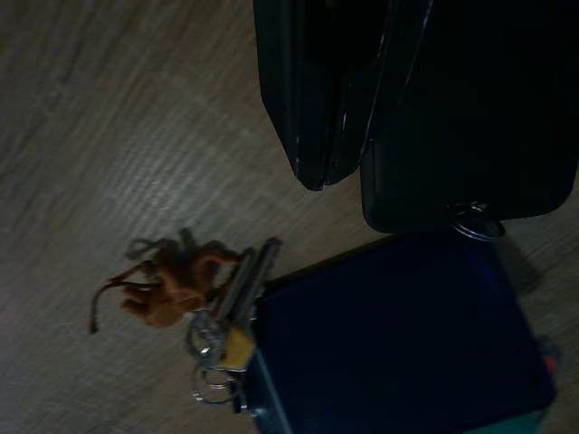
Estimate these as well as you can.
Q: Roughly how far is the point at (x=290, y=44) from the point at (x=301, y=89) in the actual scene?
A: 0.8 centimetres
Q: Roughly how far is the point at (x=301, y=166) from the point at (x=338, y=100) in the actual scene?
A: 2.3 centimetres
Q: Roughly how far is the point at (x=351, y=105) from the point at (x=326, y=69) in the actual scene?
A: 0.9 centimetres
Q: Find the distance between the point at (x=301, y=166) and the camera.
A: 8.7 centimetres
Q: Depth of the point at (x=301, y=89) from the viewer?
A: 6.6 centimetres
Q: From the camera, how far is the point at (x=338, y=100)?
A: 6.7 centimetres
